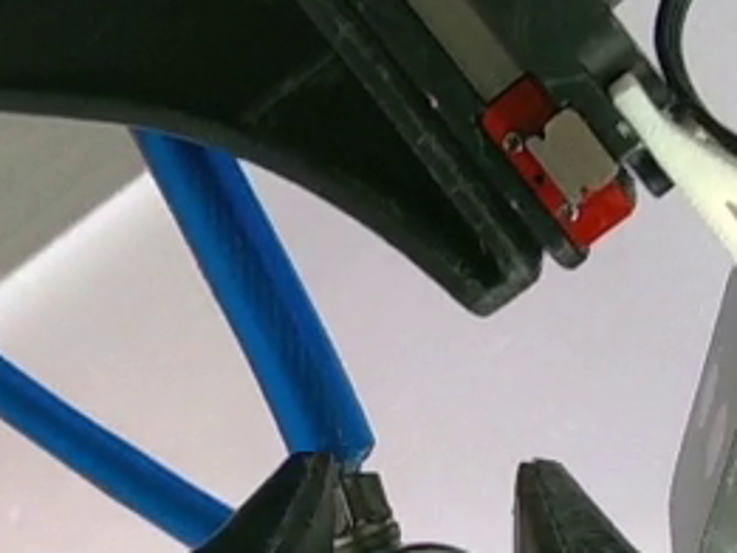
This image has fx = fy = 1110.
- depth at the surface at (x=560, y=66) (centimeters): 11.9
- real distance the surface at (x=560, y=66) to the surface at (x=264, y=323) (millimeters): 65
